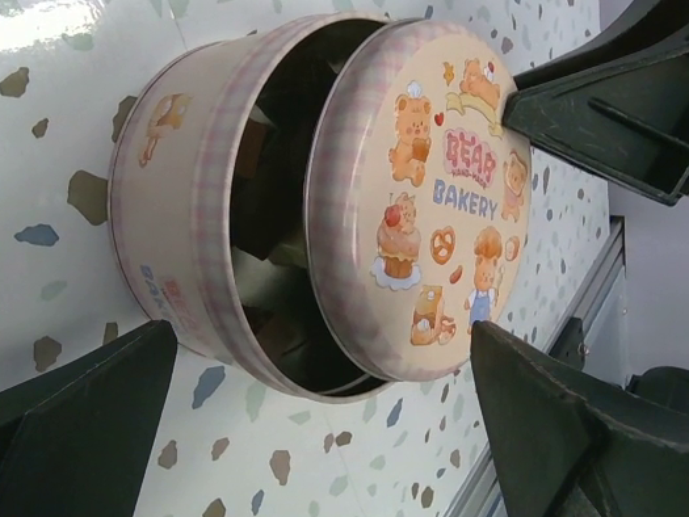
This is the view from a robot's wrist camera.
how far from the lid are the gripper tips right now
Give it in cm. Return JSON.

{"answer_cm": 5.6}

